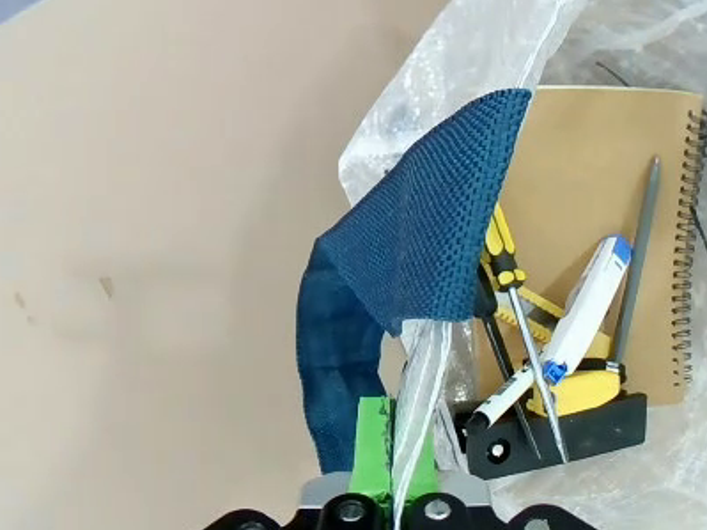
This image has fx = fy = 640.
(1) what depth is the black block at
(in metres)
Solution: about 0.239 m
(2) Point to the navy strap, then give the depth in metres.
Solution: <406, 226>, 0.141 m
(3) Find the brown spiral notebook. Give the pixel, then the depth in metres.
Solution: <601, 194>, 0.240 m
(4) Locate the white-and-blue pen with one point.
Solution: <583, 312>
